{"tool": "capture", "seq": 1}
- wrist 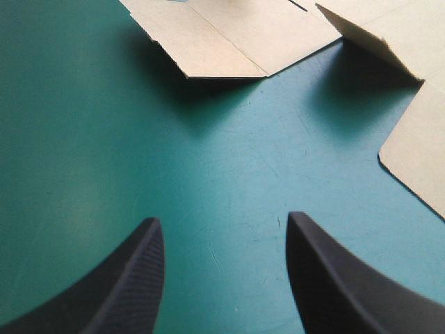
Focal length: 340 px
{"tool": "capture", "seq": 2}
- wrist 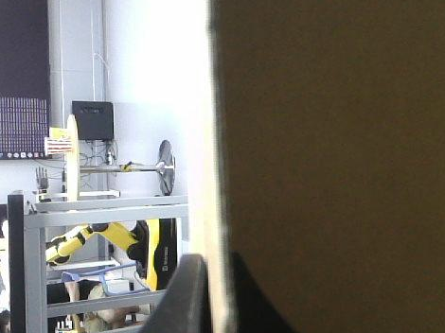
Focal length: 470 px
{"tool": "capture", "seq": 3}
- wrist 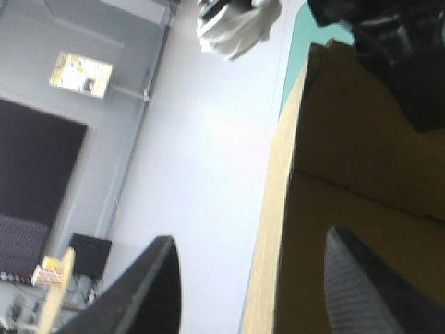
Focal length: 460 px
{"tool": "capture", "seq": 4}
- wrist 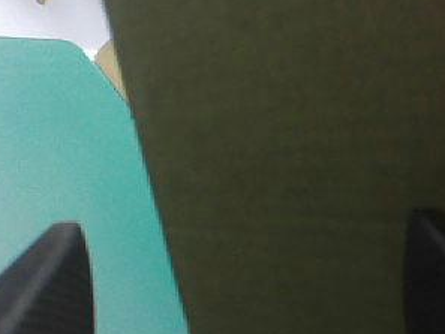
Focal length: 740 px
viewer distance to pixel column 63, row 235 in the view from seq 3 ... 453.2 cm
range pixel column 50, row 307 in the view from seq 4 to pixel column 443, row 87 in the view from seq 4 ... 6.6 cm
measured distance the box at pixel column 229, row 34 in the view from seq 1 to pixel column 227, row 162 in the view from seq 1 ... 18.0 cm
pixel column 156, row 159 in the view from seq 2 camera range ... 351.2 cm
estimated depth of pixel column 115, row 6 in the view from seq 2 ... 434.2 cm
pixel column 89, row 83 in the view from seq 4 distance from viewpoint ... 94.9 cm
